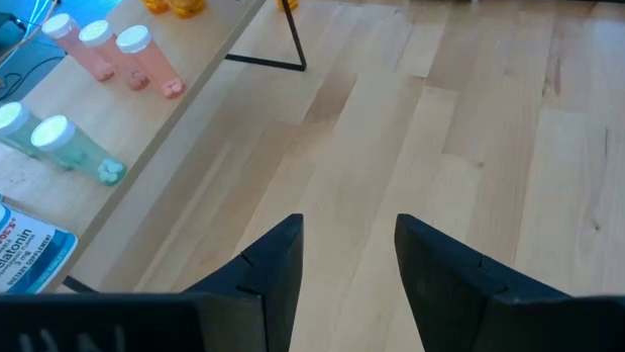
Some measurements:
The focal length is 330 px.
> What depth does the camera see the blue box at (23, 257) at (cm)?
22
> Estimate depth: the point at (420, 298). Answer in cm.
8
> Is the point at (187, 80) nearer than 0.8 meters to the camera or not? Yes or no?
Yes.
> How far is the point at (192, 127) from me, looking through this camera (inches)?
19
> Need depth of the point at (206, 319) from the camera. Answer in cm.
4
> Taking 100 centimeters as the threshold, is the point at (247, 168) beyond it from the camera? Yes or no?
No.
